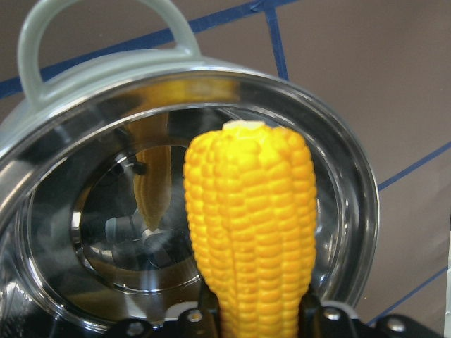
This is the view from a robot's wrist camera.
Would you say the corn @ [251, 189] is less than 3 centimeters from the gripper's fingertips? No.
